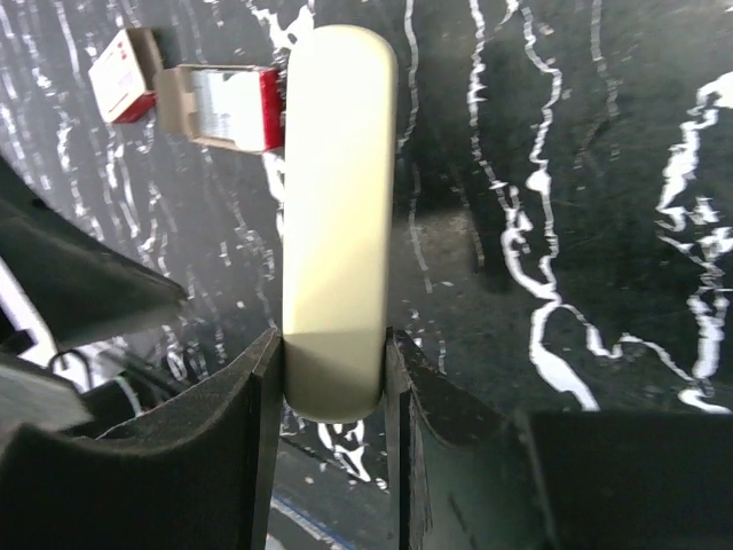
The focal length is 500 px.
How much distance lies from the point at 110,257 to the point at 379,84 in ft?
0.461

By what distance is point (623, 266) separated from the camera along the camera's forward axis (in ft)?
0.508

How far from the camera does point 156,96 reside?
30.2cm

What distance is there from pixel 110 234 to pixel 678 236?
0.446 m

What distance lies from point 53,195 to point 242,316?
1.119 ft

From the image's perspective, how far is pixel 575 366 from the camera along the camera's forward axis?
17.7cm

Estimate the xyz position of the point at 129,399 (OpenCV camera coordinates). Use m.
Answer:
(-0.250, 0.131, 0.516)

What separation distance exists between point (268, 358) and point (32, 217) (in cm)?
14.8

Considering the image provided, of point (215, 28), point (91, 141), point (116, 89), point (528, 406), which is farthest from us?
point (91, 141)

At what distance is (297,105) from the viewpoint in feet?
0.401

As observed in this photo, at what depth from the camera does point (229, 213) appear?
30.0 cm

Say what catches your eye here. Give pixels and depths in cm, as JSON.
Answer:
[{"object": "silver ridged staples", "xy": [215, 105], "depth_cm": 25.6}, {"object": "stapler", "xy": [338, 205], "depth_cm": 12.5}, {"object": "small red-and-white box", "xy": [121, 76], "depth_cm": 30.3}]

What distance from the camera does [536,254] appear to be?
0.173 metres

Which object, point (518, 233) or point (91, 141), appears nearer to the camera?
point (518, 233)

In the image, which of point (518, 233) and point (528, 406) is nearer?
point (518, 233)

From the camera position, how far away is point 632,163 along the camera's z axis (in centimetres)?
14.4

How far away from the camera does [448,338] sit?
0.700ft

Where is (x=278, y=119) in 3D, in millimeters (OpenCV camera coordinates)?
(-42, -74, 237)
